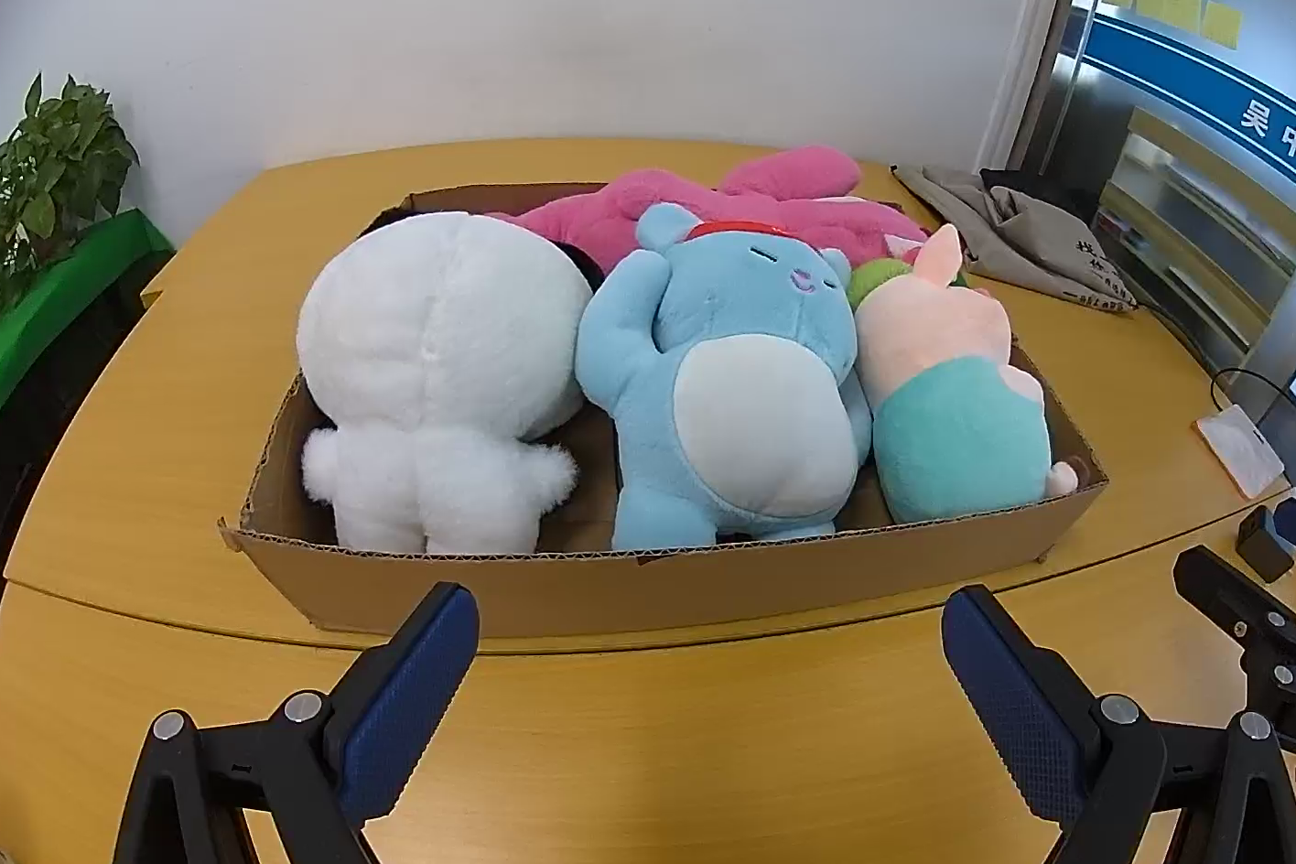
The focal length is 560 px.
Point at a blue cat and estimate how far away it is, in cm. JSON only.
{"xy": [716, 347], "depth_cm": 25.6}
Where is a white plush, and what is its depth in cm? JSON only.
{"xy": [436, 334], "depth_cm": 21.7}
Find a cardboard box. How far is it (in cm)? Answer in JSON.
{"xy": [578, 586], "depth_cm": 21.2}
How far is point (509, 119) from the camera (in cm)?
75.5
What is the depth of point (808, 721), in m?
0.242
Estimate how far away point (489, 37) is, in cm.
65.0
